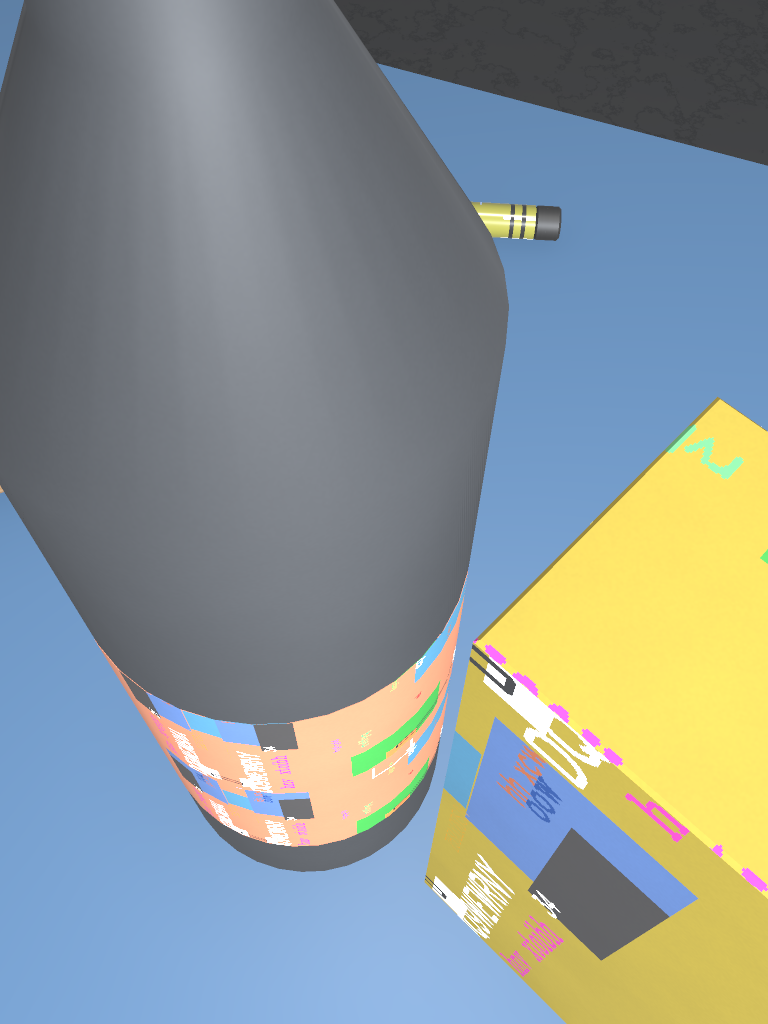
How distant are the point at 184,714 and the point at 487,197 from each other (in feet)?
1.151

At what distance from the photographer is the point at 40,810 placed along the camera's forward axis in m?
0.356

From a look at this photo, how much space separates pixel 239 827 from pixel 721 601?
184 mm

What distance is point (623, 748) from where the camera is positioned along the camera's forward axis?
15.6 centimetres

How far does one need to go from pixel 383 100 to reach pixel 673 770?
3.99 inches

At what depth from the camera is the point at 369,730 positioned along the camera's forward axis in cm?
23.3

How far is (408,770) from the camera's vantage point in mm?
289

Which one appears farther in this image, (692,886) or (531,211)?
(531,211)

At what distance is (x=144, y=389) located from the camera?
13.1cm

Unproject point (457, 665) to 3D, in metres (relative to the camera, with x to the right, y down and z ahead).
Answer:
(0.027, 0.056, 0.382)

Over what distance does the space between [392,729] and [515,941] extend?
9.6 cm

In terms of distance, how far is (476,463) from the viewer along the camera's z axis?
0.566 ft

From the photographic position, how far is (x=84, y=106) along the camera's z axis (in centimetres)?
11.4

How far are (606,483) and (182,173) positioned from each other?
1.062ft

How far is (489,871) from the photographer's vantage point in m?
0.263

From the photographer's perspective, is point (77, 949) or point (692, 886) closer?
point (692, 886)

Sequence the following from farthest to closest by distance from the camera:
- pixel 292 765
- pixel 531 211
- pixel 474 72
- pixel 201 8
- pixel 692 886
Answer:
pixel 474 72, pixel 531 211, pixel 292 765, pixel 692 886, pixel 201 8

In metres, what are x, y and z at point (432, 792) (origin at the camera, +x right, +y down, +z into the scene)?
(0.017, 0.096, 0.359)

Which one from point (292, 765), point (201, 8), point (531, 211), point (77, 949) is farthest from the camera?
point (531, 211)

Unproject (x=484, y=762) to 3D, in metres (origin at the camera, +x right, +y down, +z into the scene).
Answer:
(0.019, 0.048, 0.203)

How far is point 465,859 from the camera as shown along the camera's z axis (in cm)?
27.5

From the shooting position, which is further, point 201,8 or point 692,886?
point 692,886

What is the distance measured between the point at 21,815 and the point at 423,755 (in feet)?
0.491
